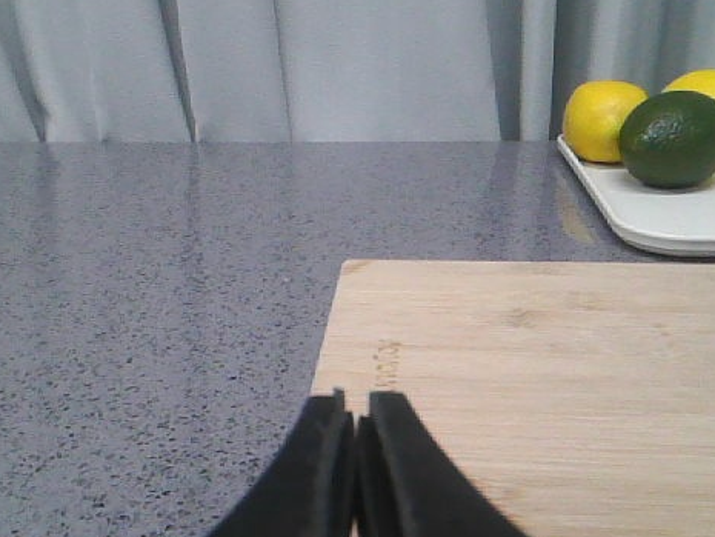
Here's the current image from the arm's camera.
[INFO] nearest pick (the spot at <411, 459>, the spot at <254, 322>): The spot at <411, 459>
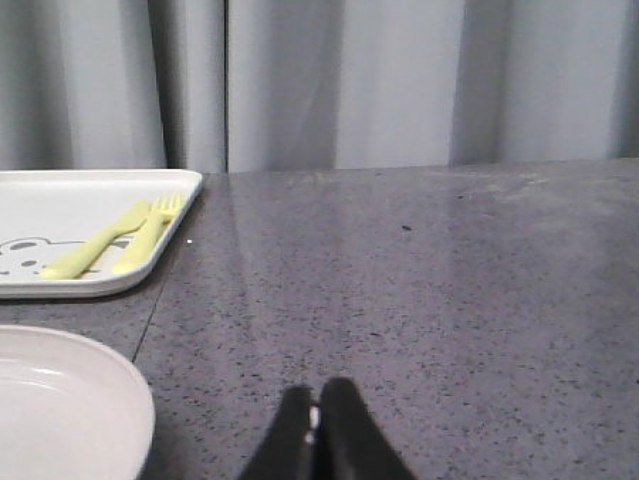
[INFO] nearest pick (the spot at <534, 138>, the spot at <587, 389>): The spot at <587, 389>
